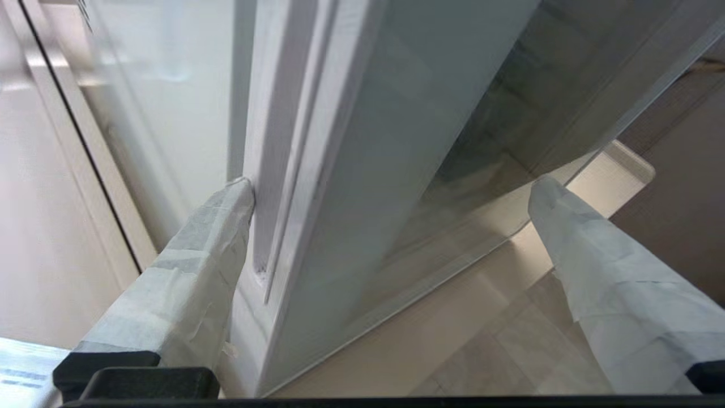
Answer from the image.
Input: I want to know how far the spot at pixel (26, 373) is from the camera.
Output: 25.7 cm
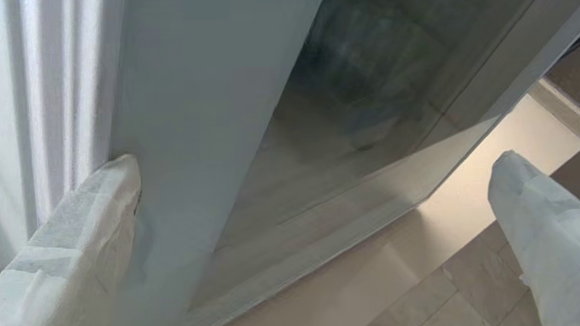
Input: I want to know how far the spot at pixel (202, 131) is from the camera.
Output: 15.6 cm
